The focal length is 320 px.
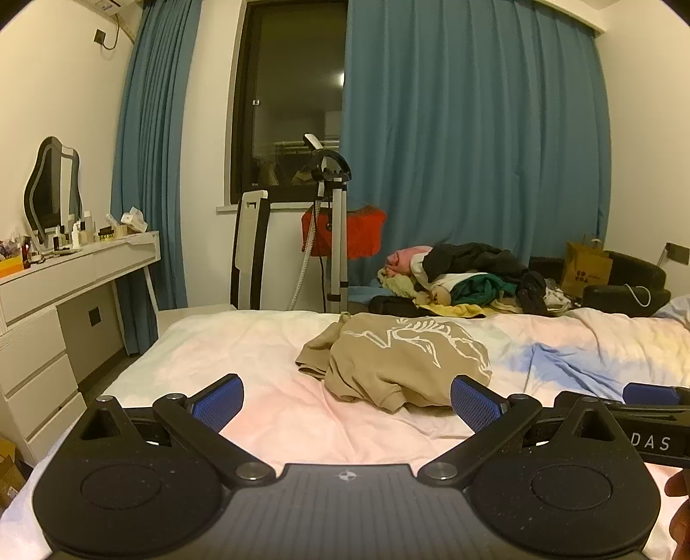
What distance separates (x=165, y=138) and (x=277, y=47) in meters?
0.883

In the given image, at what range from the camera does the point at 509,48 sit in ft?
4.164

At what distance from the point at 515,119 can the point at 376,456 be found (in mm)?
1885

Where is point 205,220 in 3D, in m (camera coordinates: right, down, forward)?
(-0.807, -0.464, 1.702)

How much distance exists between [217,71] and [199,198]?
2.644ft

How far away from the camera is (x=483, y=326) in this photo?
0.669 m

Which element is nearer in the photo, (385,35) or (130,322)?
(385,35)

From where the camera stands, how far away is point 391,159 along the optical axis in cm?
153.7

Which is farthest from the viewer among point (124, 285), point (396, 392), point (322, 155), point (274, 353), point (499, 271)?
point (124, 285)

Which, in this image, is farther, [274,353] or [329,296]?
[329,296]

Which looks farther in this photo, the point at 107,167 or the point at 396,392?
the point at 107,167

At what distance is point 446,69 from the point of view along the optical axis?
1.333 metres

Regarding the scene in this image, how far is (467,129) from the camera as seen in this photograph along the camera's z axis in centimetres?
146.8

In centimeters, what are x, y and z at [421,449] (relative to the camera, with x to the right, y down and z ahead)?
(8.4, 16.5, 32.3)

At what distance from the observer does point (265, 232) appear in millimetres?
1211

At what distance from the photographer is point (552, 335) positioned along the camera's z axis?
1.997 feet

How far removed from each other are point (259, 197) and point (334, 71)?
103.5cm

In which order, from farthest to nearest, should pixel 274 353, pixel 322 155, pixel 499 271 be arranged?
pixel 499 271
pixel 322 155
pixel 274 353

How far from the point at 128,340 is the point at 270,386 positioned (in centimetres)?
177.5

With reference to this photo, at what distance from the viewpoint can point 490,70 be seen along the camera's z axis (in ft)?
4.370

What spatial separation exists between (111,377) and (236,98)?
70.90 inches

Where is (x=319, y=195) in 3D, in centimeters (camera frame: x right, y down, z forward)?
(-9.9, -39.7, 117.6)

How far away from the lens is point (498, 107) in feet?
4.620
